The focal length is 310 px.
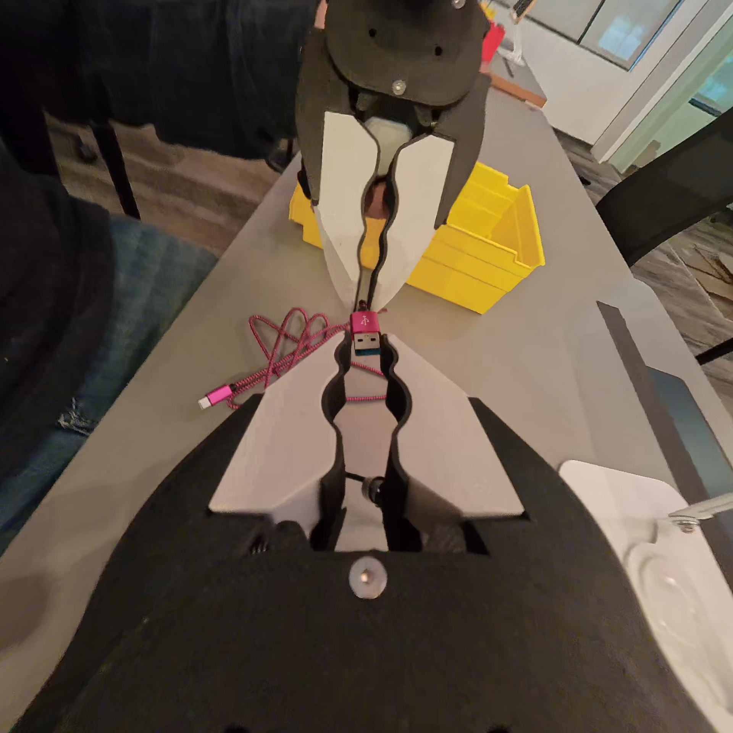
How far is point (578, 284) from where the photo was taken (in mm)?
566

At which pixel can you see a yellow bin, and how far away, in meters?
(484,257), 0.356 meters

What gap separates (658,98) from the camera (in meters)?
3.48

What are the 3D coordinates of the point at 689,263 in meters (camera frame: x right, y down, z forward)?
(3.012, -0.959, 2.867)

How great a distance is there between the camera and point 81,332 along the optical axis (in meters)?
0.25

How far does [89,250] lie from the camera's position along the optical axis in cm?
28.1

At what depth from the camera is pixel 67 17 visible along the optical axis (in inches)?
8.36

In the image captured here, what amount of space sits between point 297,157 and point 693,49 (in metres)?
5.20

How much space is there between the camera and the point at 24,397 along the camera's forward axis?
0.21m

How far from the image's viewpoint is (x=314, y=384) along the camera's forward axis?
9.9cm

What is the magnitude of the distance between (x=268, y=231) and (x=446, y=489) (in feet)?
1.35

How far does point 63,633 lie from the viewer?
168 mm

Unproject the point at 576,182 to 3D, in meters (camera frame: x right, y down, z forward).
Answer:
(0.642, -0.563, 0.940)

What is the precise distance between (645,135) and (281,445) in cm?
575.4

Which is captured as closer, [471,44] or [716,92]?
[471,44]

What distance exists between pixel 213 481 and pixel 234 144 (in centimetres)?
30.1

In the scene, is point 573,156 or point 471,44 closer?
point 471,44

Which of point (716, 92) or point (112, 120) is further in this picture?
point (716, 92)
